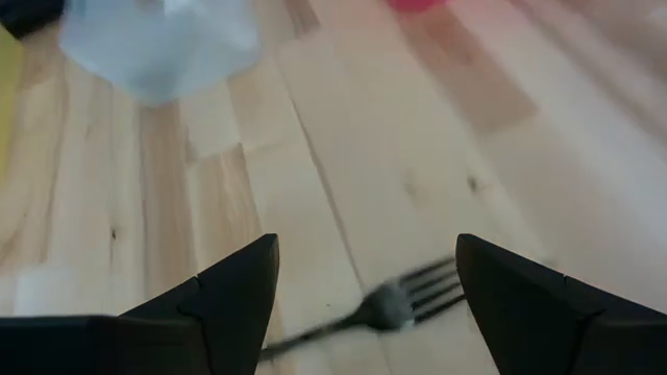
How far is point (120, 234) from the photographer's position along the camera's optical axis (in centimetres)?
22.6

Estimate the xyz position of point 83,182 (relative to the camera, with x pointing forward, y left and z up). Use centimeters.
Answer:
(25.7, 19.5, 0.6)

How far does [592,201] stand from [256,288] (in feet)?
0.547

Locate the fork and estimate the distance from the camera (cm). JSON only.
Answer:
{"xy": [391, 306], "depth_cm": 16.5}

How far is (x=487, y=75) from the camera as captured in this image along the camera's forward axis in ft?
0.695

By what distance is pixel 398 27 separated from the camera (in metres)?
0.250

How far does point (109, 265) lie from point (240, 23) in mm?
186

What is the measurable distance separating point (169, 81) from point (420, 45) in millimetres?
192

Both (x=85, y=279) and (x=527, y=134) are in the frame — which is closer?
(x=527, y=134)

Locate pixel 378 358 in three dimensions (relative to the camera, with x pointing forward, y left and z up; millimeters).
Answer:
(156, -19, -78)

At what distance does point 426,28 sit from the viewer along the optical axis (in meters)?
0.243

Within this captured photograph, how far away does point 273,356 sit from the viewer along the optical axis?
0.168 metres

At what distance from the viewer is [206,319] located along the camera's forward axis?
0.060m

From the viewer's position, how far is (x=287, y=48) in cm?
27.0

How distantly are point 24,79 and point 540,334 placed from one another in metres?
0.484

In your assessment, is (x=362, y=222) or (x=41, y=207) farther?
(x=41, y=207)

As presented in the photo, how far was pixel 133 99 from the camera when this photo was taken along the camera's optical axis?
0.289 m

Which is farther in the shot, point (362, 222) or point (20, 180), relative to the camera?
point (20, 180)
